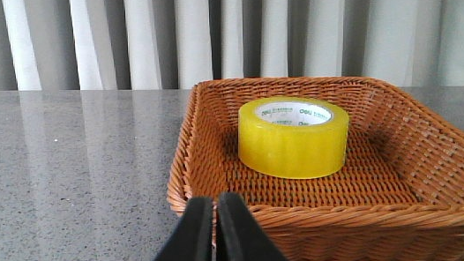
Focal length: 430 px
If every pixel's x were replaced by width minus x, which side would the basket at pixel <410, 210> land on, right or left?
left
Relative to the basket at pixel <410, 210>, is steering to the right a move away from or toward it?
toward
